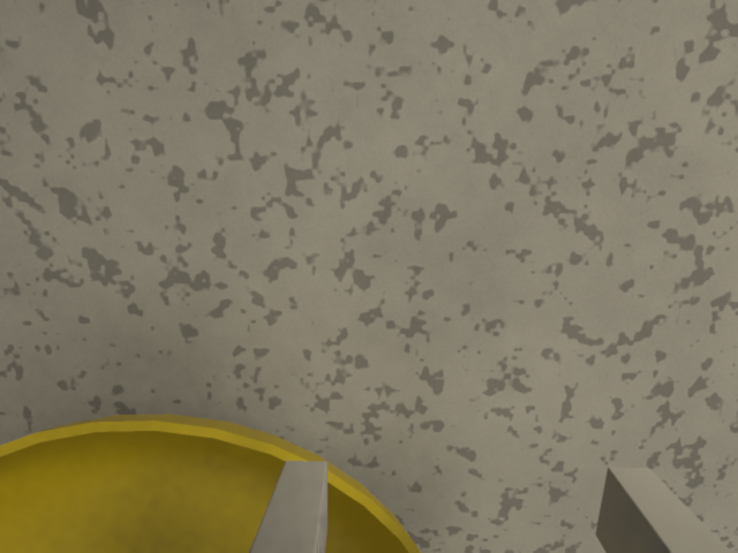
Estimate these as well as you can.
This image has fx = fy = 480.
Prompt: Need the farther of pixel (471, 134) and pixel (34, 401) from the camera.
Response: My answer is pixel (34, 401).

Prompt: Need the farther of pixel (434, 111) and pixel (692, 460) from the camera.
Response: My answer is pixel (692, 460).

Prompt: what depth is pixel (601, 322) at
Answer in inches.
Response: Its depth is about 6.6 in.

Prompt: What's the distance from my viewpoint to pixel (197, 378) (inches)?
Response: It's about 6.7 in away.

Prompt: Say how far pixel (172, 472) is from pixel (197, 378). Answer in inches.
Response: About 1.5 in.

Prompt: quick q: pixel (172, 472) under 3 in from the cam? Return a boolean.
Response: False

